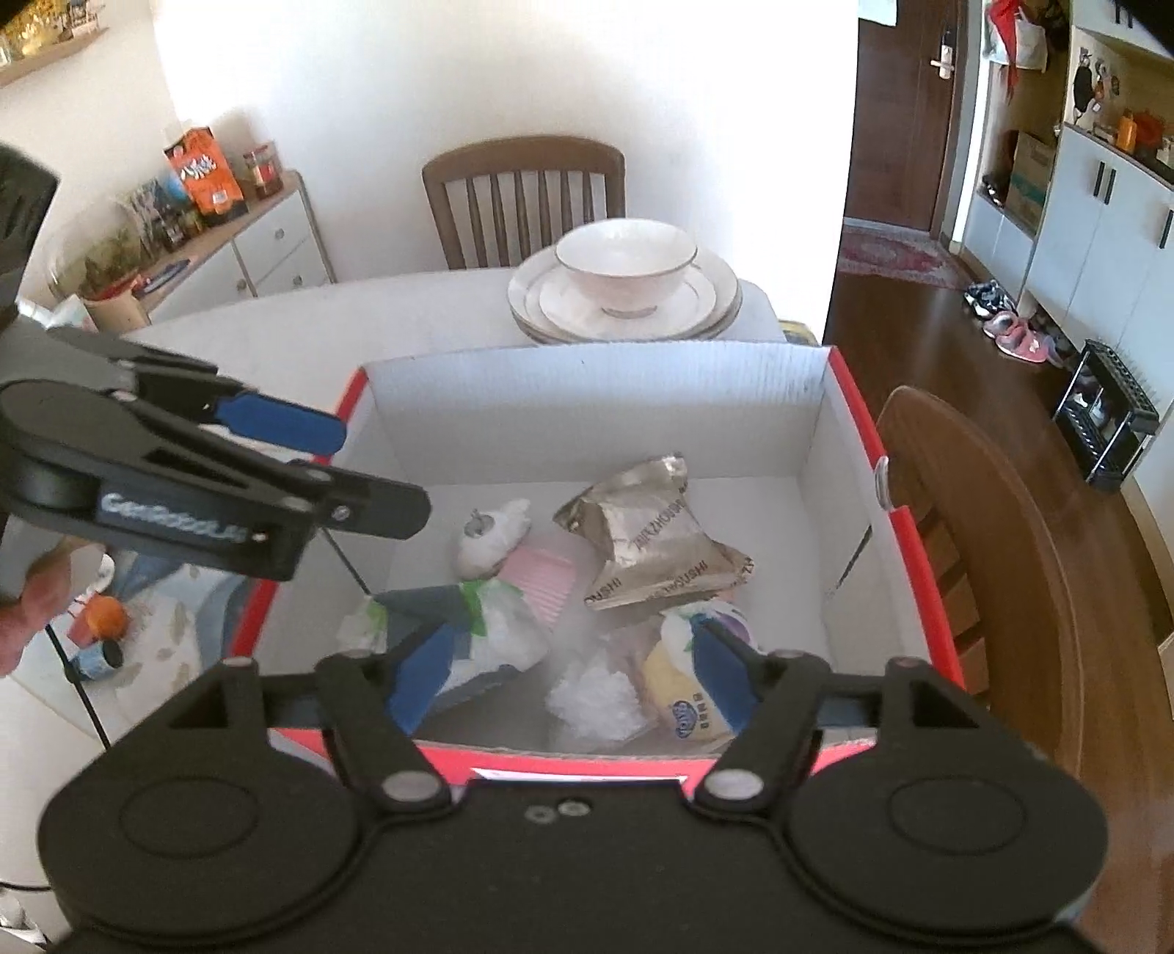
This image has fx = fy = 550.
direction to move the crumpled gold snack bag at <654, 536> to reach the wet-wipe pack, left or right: left
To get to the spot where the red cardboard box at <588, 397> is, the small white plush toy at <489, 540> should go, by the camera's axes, 0.056 m right, 0.083 m up and 0.008 m forward.
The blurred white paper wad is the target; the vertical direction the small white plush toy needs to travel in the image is down.
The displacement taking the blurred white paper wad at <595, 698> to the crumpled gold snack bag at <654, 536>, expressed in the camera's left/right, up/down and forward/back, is 0.031 m right, 0.083 m up and 0.013 m forward.
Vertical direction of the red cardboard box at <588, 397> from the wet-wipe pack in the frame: up
